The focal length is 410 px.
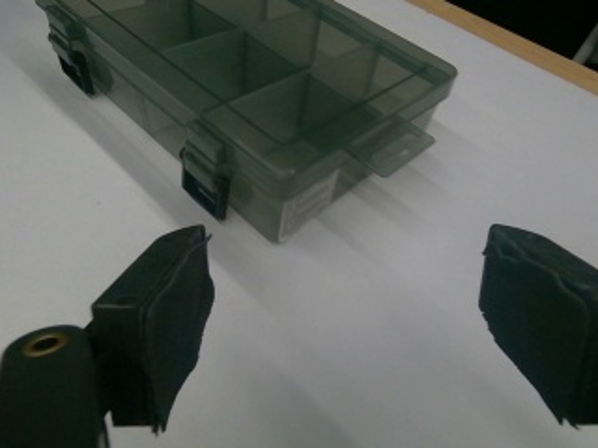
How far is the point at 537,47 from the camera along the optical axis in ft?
1.326

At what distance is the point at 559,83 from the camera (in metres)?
0.319

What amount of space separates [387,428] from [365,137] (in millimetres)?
114

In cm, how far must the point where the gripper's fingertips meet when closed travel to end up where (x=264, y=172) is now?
5.5

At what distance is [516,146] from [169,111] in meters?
0.213

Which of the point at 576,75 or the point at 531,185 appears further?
the point at 576,75

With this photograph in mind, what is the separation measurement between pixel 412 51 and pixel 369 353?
0.542 feet

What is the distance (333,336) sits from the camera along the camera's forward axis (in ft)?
0.527

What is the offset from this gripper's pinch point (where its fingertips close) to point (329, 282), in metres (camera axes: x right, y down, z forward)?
(0.002, 0.017, 0.064)

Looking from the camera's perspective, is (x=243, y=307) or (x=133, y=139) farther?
(x=133, y=139)

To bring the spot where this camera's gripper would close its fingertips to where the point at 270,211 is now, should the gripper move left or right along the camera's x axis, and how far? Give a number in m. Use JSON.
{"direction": "left", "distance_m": 0.024}

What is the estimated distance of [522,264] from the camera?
0.079 meters

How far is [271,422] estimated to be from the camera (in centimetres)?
13.8

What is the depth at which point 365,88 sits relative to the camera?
223 mm

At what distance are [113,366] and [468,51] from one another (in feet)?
1.175

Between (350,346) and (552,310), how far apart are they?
96mm

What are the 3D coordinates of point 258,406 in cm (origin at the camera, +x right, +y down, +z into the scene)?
(-1.4, 6.4, 14.1)

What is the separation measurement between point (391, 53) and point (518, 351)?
192 millimetres

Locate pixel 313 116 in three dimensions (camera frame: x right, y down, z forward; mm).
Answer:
(8, -56, 213)

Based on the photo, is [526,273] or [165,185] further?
[165,185]

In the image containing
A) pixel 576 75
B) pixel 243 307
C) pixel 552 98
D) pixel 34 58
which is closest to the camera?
pixel 243 307

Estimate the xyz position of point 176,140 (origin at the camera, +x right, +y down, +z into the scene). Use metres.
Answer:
(-0.059, -0.040, 0.196)

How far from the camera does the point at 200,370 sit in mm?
146

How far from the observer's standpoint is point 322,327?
0.163 m

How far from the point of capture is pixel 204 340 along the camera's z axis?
0.503ft

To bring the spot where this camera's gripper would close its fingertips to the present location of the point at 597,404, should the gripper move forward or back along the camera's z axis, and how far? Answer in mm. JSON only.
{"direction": "back", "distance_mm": 45}

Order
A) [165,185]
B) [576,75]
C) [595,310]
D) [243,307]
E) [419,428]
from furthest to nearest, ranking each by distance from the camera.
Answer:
[576,75], [165,185], [243,307], [419,428], [595,310]
